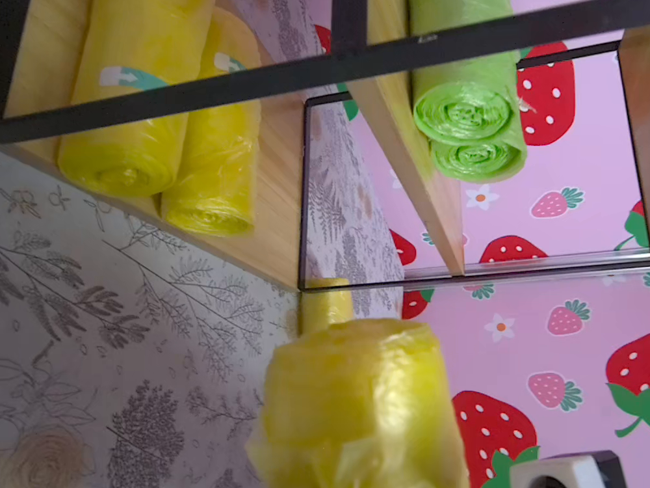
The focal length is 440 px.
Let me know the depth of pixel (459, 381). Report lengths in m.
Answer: Roughly 0.796 m.
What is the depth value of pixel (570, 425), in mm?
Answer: Roughly 676 mm.
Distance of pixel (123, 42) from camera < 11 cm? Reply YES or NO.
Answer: NO.
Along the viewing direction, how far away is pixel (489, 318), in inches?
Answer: Roughly 33.3 in.
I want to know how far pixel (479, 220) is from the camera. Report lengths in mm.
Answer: Roughly 810 mm.
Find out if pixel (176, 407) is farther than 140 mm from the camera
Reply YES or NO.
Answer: YES.
